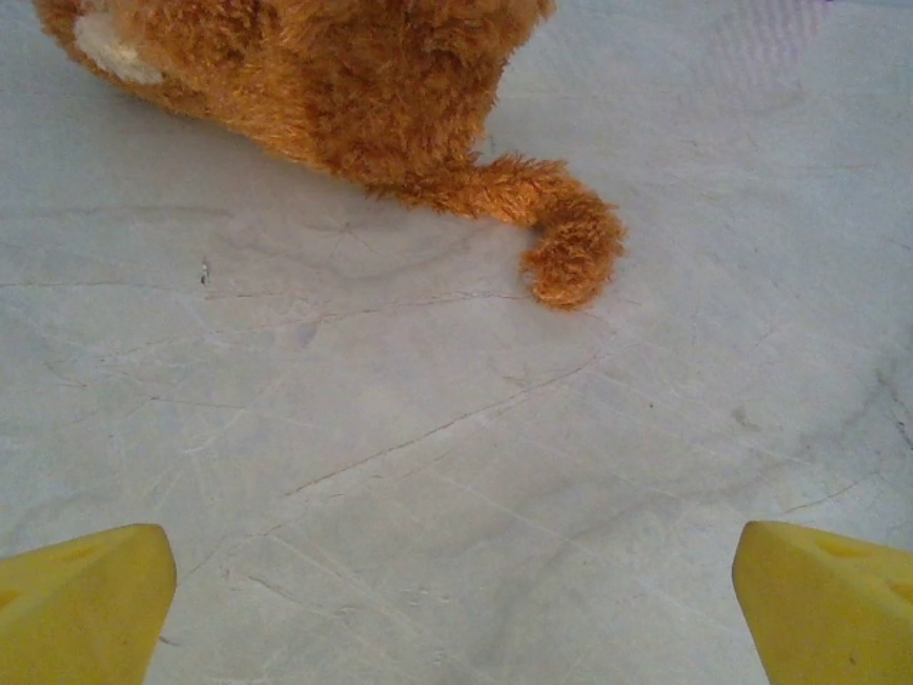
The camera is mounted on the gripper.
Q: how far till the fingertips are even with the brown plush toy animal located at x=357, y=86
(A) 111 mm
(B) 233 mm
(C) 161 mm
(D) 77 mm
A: A
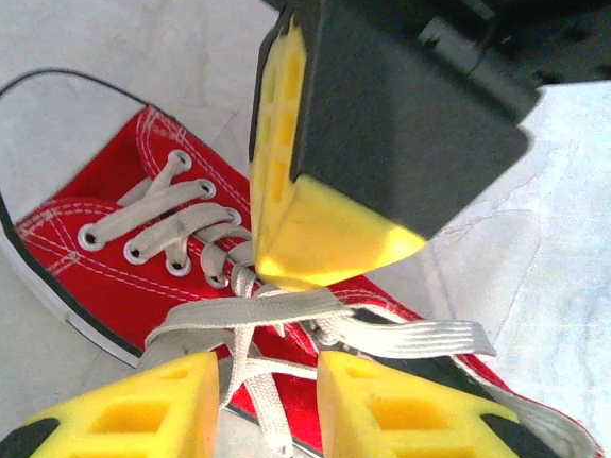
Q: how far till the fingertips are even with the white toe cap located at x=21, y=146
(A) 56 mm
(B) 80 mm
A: B
